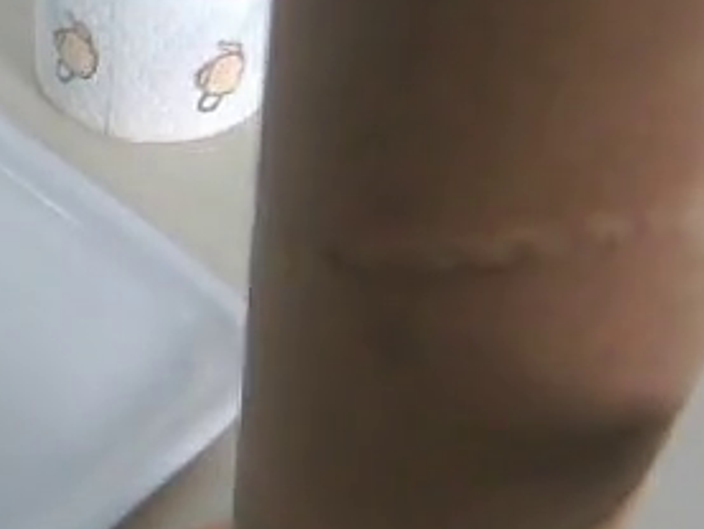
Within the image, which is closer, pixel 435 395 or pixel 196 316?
pixel 435 395

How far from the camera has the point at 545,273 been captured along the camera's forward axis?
0.345 feet

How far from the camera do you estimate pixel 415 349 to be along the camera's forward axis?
0.381ft

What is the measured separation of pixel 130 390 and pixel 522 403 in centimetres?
22.7

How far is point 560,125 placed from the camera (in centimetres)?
9.4

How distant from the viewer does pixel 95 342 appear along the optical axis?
34.0 cm

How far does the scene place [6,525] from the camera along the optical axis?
299 mm

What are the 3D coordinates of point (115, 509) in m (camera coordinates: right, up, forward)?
(-0.057, -0.059, 0.306)

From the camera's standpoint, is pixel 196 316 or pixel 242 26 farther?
pixel 242 26

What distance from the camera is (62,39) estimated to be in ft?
1.259

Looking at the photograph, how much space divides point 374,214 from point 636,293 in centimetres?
2.3

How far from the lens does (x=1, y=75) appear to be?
0.411m

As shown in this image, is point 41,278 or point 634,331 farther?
point 41,278

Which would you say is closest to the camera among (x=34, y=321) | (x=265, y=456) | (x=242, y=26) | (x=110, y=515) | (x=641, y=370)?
(x=641, y=370)

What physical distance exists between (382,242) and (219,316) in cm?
24.3

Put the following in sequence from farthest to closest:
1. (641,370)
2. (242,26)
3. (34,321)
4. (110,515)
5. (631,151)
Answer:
(242,26)
(34,321)
(110,515)
(641,370)
(631,151)

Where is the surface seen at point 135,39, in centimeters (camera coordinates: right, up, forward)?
(-6.5, 6.8, 37.1)

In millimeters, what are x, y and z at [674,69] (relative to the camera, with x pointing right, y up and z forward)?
(23, 14, 90)

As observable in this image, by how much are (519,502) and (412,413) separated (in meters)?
0.017

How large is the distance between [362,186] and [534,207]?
0.050 feet

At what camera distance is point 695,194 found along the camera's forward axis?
10.0 centimetres

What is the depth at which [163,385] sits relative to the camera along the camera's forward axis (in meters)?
0.334
